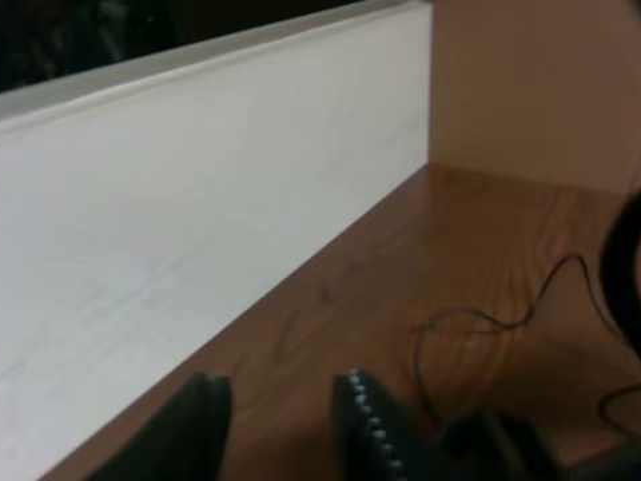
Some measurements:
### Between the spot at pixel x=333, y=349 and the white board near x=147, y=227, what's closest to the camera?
It looks like the white board near x=147, y=227 is nearer.

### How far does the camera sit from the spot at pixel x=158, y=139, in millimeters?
Close to 477 mm.

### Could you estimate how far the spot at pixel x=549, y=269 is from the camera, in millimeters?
Looks like 705 mm.

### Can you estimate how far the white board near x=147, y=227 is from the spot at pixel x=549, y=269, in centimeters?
59.9 cm

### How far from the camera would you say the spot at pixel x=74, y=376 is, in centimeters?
Roughly 46.4 cm.

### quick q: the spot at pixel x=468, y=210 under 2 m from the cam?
yes

